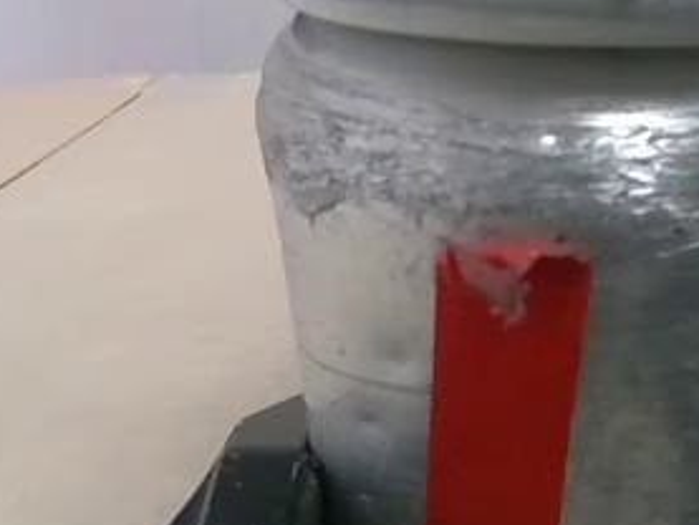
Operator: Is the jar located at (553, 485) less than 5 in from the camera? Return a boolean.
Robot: True
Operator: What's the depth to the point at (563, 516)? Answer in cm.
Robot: Approximately 6.5 cm.
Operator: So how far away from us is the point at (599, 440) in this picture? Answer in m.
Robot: Its depth is about 0.063 m.
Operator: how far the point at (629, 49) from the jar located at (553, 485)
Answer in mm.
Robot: About 28 mm.
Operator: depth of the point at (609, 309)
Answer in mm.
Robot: Estimated at 61 mm.
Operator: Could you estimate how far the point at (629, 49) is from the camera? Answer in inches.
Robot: The depth is 2.3 in.
